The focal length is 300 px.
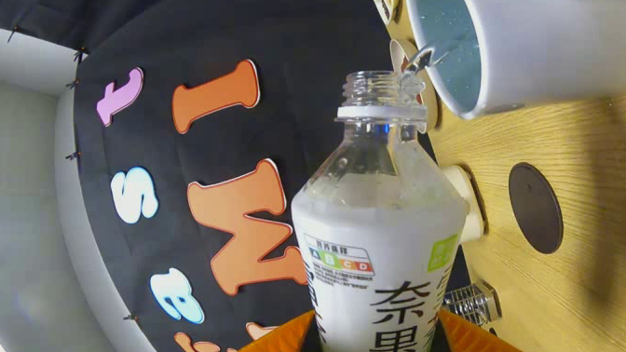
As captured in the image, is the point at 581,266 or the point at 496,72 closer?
the point at 496,72

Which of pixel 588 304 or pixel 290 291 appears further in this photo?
pixel 290 291

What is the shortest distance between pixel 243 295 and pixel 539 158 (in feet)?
2.687

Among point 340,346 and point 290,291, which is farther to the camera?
point 290,291

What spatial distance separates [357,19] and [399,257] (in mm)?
804

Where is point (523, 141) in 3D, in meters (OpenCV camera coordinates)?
(0.189, -0.039, 0.228)

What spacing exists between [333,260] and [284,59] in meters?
0.773

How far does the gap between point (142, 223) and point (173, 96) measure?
474 mm

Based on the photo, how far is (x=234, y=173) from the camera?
0.789 m

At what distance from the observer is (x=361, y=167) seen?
0.091 meters

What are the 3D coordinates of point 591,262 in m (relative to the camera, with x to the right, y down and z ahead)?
(0.209, 0.076, 0.151)

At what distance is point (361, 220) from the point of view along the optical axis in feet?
0.260

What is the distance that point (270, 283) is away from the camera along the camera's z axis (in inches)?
30.27

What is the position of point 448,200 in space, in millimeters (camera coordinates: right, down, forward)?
(39, 8, 83)

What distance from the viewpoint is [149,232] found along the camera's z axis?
2.940 feet

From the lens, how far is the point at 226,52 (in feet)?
2.632

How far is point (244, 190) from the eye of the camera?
0.773 meters

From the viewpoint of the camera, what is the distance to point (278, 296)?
2.508 ft

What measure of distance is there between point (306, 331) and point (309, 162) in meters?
0.623

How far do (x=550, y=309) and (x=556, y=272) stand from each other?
2.73 inches

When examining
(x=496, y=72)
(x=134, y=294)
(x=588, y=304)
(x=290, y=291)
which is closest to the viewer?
(x=496, y=72)

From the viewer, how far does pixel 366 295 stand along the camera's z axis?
86mm

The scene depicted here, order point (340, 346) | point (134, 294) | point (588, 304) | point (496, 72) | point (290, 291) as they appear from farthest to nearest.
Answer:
point (134, 294) > point (290, 291) > point (588, 304) > point (340, 346) > point (496, 72)
